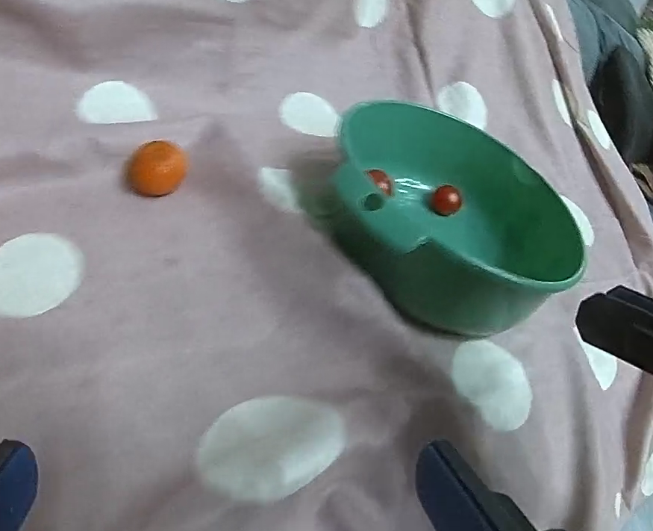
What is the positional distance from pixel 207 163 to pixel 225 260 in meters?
0.09

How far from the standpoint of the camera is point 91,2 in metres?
0.29

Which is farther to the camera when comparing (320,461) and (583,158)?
(583,158)

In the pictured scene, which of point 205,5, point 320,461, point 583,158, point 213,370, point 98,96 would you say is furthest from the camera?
point 583,158

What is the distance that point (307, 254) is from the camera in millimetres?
271

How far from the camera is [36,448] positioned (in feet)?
0.54

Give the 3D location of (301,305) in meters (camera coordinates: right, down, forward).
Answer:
(-0.014, 0.023, 0.262)

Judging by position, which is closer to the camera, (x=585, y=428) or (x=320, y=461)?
(x=320, y=461)

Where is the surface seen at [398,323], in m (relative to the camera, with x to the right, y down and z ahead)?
(0.039, 0.030, 0.243)

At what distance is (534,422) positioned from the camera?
273 millimetres

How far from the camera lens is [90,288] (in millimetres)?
241

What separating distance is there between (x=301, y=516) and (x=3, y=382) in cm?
16.1

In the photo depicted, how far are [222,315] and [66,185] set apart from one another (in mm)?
159

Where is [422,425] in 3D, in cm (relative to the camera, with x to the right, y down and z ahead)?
(4.8, 7.4, 20.7)

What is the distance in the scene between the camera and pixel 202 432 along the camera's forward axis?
199 mm

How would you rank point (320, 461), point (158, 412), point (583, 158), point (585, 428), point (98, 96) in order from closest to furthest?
point (320, 461), point (158, 412), point (585, 428), point (98, 96), point (583, 158)

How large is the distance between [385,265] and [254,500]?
0.504 feet

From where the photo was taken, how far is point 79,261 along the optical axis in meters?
0.25

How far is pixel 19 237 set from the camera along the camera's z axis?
249 mm

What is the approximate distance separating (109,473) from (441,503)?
14.4 centimetres

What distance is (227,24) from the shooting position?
384 mm

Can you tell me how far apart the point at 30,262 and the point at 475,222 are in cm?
36.0

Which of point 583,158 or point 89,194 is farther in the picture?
point 583,158
